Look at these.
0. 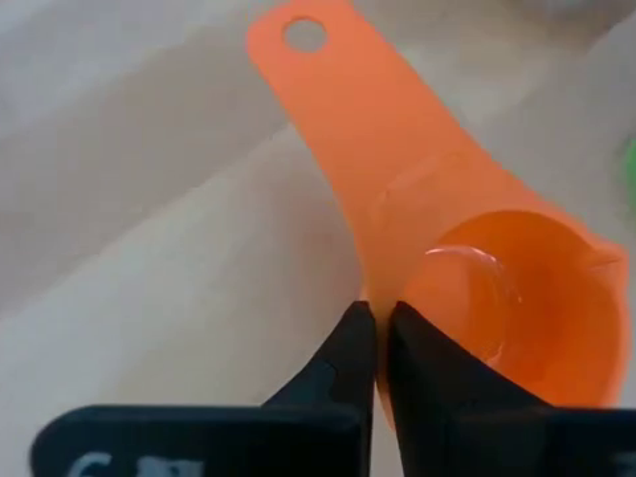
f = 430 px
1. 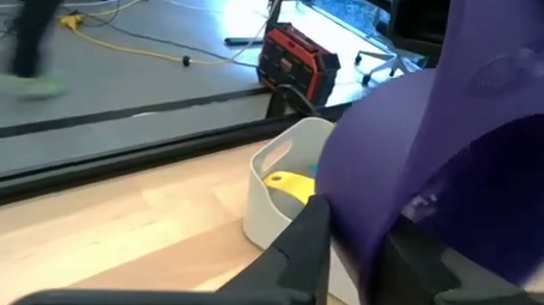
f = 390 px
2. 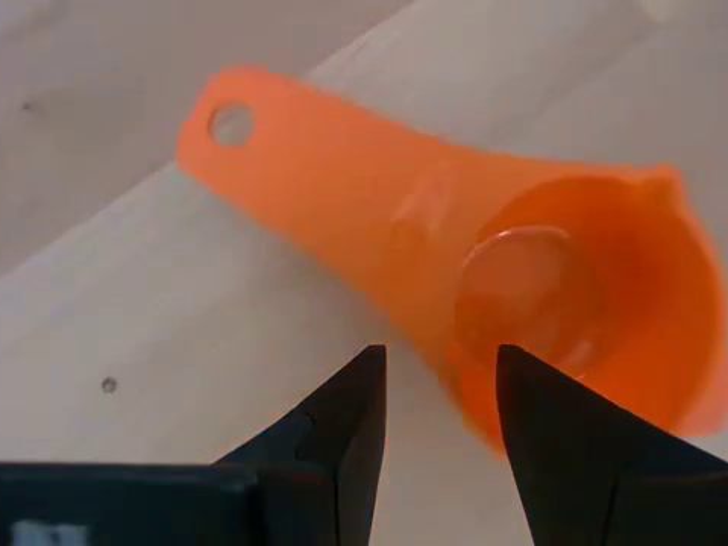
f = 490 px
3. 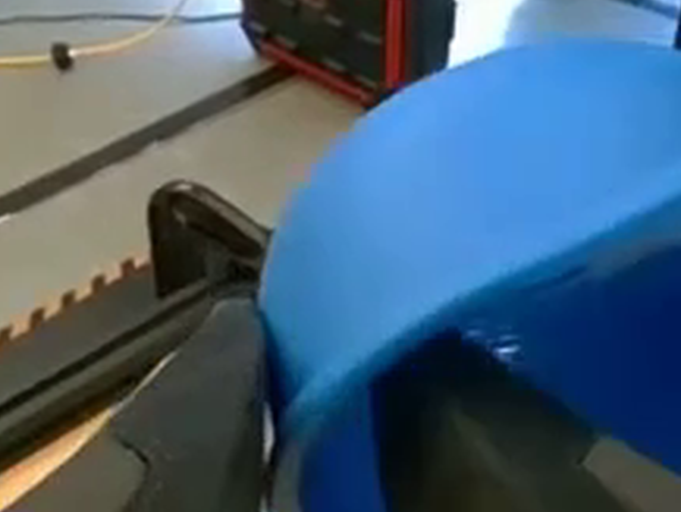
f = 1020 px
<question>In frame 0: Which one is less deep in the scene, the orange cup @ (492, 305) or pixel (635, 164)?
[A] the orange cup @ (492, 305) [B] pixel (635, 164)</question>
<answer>A</answer>
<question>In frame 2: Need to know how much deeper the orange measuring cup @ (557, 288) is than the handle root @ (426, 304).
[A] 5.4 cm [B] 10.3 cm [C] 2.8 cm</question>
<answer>C</answer>
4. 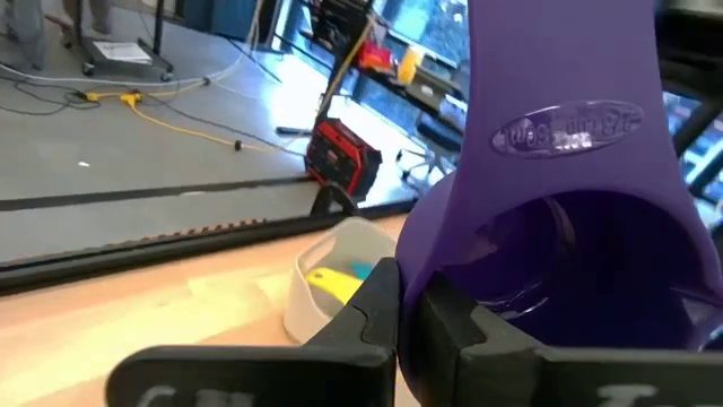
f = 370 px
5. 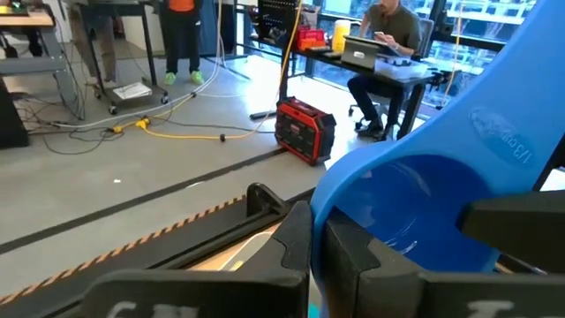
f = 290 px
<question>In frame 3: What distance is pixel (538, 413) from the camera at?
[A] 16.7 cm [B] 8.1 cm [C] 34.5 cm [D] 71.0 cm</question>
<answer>B</answer>
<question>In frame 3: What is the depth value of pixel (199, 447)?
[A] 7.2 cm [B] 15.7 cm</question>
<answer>A</answer>
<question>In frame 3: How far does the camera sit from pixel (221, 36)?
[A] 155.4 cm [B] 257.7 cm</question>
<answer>B</answer>
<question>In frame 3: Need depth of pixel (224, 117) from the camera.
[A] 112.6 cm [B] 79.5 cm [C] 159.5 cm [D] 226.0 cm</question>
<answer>D</answer>
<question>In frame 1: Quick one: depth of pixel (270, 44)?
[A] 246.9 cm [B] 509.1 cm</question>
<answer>A</answer>
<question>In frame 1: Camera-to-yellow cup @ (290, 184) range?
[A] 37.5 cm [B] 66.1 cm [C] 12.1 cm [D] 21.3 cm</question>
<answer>A</answer>
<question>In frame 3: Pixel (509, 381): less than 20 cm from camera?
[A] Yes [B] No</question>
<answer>A</answer>
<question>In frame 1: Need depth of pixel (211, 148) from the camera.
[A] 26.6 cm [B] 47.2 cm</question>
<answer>B</answer>
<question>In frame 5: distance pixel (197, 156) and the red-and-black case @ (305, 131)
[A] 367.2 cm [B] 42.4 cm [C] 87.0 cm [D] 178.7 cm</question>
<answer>C</answer>
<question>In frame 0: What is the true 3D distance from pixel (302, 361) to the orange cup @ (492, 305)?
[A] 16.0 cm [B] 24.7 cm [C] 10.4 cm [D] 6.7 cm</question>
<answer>D</answer>
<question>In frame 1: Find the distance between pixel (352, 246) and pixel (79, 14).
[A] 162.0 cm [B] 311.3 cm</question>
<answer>B</answer>
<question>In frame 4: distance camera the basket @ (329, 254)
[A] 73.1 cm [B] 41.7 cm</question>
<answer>B</answer>
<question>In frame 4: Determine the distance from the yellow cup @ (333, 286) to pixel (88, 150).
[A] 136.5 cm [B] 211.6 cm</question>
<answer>B</answer>
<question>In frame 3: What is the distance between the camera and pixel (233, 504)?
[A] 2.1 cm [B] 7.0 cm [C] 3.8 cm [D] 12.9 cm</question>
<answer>B</answer>
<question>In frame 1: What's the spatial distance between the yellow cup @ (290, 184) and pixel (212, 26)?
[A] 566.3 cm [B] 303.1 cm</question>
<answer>B</answer>
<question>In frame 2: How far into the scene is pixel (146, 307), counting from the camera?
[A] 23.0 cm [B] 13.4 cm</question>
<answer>B</answer>
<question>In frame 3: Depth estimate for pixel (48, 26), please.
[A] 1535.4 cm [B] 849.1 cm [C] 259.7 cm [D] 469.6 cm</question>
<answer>C</answer>
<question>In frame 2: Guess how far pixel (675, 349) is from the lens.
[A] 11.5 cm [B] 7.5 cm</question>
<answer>A</answer>
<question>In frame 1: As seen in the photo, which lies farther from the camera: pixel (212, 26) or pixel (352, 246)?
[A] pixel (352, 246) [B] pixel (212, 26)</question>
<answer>B</answer>
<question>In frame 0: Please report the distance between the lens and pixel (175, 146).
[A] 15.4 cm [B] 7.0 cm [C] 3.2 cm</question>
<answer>A</answer>
